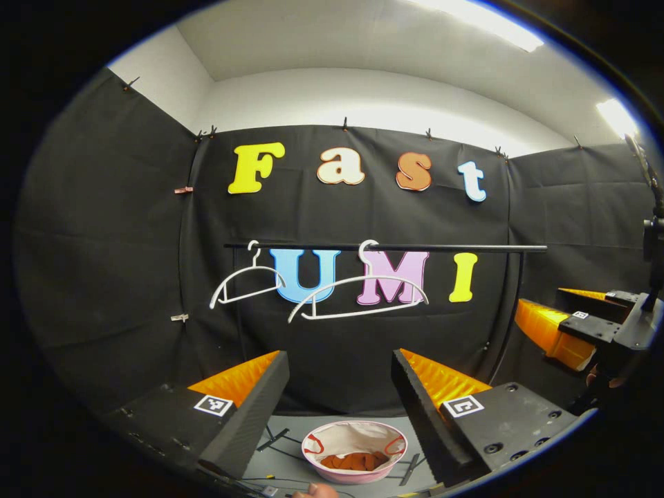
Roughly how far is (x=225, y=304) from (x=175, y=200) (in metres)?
0.71

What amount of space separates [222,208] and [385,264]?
3.007ft

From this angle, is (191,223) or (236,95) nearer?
(191,223)

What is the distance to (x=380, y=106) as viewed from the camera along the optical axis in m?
1.19

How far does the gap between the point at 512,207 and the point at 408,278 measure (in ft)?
2.84

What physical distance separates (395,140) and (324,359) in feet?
4.58

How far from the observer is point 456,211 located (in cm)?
103.9

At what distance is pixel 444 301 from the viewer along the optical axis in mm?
1044

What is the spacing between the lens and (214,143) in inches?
42.27

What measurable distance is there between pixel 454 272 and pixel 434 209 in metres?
0.39

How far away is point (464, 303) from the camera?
104.2cm

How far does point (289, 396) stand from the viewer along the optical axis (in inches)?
40.43

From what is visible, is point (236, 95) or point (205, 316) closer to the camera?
point (205, 316)

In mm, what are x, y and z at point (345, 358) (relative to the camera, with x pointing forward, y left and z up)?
(1018, -65, -645)

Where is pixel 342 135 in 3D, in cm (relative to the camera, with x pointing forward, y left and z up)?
(107.9, -5.3, 71.2)

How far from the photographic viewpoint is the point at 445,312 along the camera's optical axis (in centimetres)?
104.4

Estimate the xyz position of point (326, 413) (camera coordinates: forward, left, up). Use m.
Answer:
(1.009, 0.046, -1.150)

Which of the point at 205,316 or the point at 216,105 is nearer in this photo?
the point at 205,316

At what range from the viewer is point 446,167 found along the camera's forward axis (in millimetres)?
1037

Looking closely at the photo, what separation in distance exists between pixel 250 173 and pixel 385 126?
34.44 inches

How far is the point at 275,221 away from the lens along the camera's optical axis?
1.08 m
